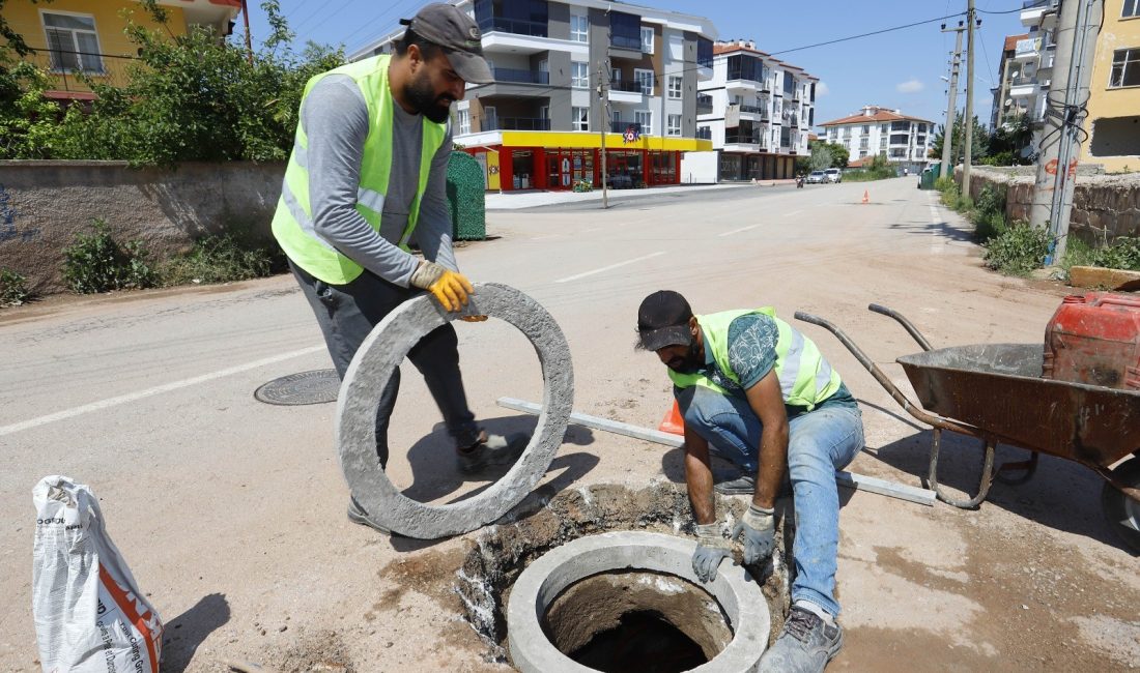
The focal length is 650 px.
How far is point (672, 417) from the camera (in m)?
3.968
